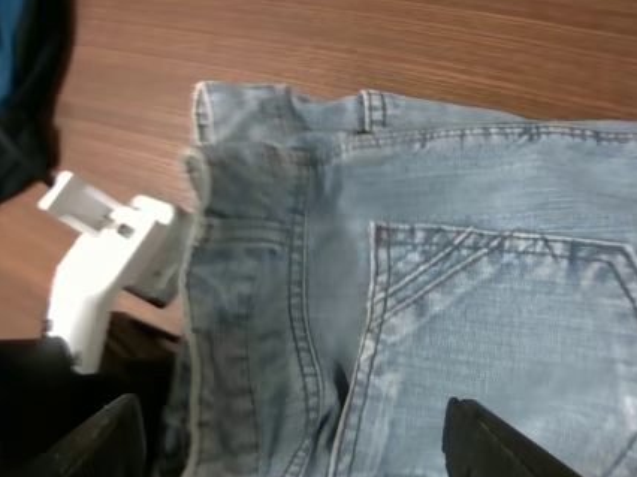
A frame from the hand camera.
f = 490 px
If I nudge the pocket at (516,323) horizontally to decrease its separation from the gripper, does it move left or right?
left
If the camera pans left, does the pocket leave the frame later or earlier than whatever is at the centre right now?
earlier
